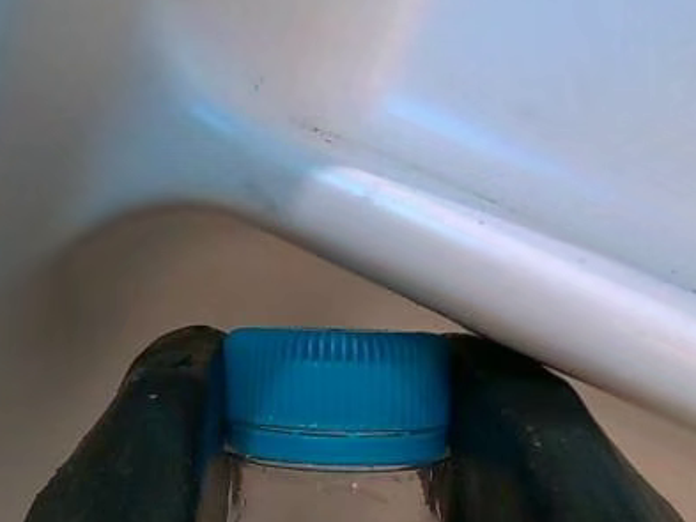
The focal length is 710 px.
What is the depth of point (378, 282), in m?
0.070
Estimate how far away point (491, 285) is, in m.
0.065
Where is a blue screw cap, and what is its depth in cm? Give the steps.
Location: (337, 400)
Endpoints: (338, 330), (338, 468)
Size in the image = 468 - 330 = 138 px
Physical size ~ 1.7 cm
Depth = focal length * physical size / size in the image = 710 * 1.7 / 138 = 8.7 cm
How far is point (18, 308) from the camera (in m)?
0.082
